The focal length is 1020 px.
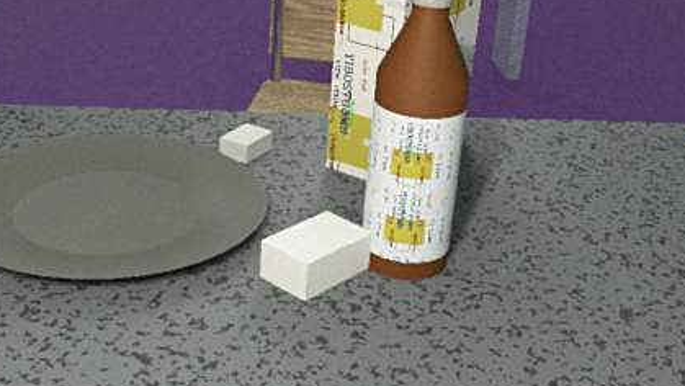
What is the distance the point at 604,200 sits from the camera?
89.9cm

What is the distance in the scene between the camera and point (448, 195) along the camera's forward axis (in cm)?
73.4

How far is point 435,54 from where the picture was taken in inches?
27.03

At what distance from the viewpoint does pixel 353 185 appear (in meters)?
0.89

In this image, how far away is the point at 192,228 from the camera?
792mm

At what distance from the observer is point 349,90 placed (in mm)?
877

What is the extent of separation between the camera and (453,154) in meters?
0.72

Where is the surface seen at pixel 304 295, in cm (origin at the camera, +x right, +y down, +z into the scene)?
(-2.6, 7.1, 71.4)

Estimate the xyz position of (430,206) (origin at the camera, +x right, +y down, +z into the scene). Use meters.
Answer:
(0.063, 0.010, 0.728)

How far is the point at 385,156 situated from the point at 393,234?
60mm

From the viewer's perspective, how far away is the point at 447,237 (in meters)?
0.76

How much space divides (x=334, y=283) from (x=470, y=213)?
172 mm
